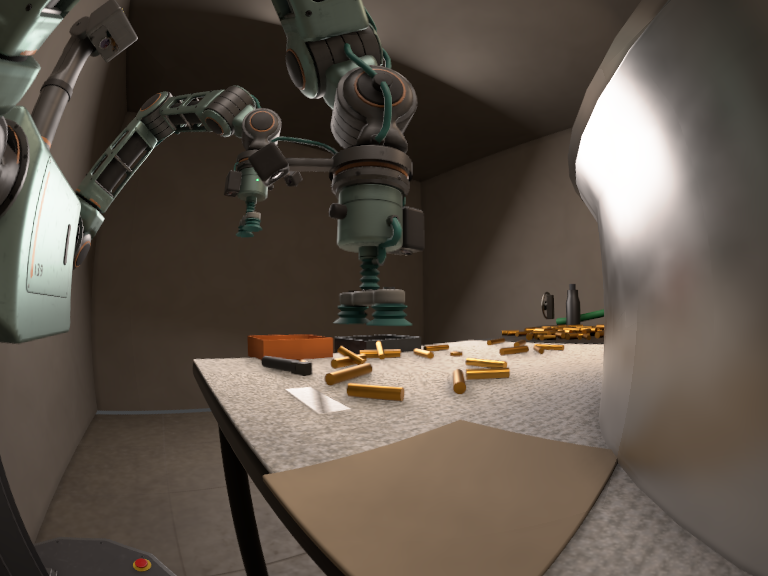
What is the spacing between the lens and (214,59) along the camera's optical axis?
5.479ft

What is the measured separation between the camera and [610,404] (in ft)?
0.730

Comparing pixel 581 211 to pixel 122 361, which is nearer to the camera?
pixel 122 361

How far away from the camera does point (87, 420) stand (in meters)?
1.440

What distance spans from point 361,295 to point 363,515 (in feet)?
0.498

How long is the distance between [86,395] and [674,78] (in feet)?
9.253

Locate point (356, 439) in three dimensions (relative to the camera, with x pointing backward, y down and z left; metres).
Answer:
(-0.284, 0.144, 0.026)

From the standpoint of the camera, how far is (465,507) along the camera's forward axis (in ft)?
0.517

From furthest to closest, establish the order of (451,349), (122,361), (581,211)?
(581,211) > (122,361) > (451,349)

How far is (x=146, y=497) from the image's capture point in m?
0.940

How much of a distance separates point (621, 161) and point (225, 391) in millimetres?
544

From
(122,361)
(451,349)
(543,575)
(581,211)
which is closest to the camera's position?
(543,575)

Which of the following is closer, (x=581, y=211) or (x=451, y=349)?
(x=451, y=349)

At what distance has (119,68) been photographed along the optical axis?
131.6 cm

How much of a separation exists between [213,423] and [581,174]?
256.8 cm

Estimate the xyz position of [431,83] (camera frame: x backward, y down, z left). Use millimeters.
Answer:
(-2147, -1588, -369)

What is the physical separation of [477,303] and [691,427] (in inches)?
134.49

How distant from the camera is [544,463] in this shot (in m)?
0.201

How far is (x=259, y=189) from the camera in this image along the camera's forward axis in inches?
18.85

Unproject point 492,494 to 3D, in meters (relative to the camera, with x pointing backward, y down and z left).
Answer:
(-0.169, 0.132, -0.069)

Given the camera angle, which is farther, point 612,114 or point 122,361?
point 122,361

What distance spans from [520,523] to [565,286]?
2.950 metres

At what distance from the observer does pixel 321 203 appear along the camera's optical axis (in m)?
3.238
